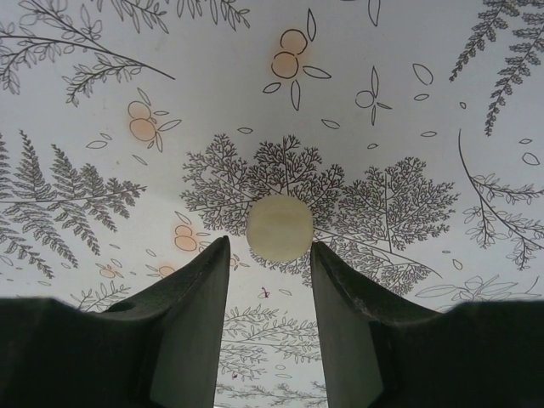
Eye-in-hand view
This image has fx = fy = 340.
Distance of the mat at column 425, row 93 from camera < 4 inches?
No
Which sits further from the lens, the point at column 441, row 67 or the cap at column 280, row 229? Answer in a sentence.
The cap at column 280, row 229 is farther.
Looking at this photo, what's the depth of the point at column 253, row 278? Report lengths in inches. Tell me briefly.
7 inches from the camera.
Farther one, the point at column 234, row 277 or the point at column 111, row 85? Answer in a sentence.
The point at column 234, row 277 is deeper.
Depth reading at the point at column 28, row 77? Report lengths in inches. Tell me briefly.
5 inches or so.
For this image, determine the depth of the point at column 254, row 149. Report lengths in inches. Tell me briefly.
5 inches or so.
